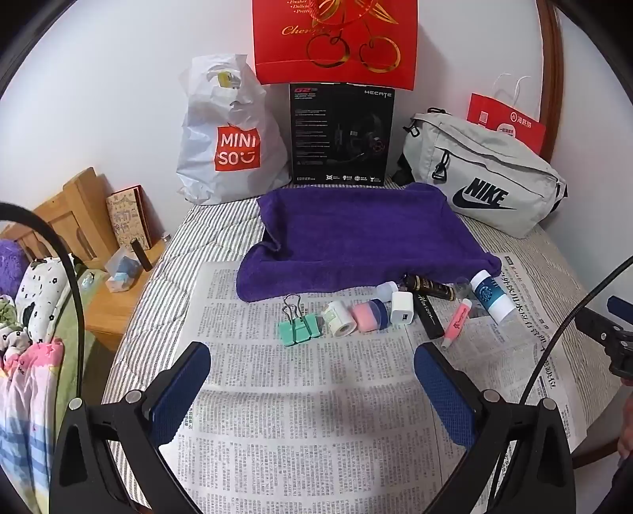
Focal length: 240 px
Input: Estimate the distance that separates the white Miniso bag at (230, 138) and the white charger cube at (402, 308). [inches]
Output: Best guess: 15.4 in.
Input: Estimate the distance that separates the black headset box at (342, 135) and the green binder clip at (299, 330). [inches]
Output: Best guess: 15.6 in.
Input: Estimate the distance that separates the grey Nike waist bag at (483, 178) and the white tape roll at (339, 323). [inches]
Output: Best guess: 16.2 in.
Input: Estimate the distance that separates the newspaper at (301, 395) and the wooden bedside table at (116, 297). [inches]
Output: Best guess: 24.6 in.
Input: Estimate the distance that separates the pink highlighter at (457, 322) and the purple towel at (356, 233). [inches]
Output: Best guess: 8.2 in.
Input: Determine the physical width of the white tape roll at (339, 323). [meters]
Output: Roughly 0.029 m.
